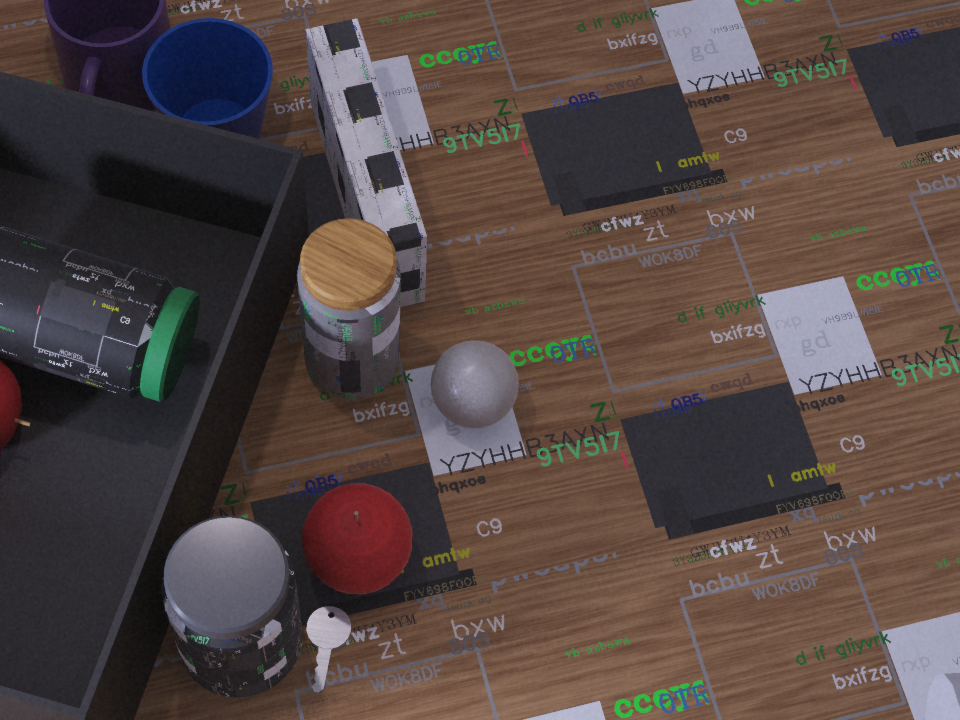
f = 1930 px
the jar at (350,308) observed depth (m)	1.15
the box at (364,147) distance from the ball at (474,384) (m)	0.17
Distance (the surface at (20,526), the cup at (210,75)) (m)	0.34
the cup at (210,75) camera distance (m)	1.34
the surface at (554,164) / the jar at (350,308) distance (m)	0.26
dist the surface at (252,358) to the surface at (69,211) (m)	0.19
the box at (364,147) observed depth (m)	1.25
